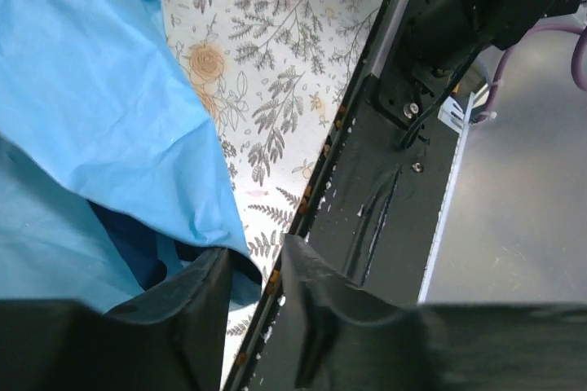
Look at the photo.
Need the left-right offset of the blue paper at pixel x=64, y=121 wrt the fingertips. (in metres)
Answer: left 0.103m
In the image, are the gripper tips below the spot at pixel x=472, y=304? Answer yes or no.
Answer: no
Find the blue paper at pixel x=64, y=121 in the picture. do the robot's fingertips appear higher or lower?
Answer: lower
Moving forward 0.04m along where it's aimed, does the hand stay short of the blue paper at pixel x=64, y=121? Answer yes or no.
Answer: yes
